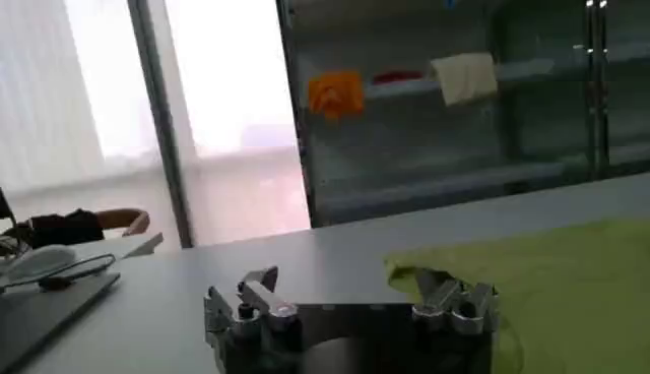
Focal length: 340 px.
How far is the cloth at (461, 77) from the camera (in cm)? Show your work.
True size ≈ 19.0 cm
Opposite edges: (440, 82), (493, 72)
Size in pixels = √((493 - 440)² + (82 - 72)²) = 54 px
Depth = focal length · true size / size in pixels = 340 · 19.0 / 54 = 119.6 cm
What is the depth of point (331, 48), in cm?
145.5
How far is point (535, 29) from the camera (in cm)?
144.7
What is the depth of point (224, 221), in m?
1.751
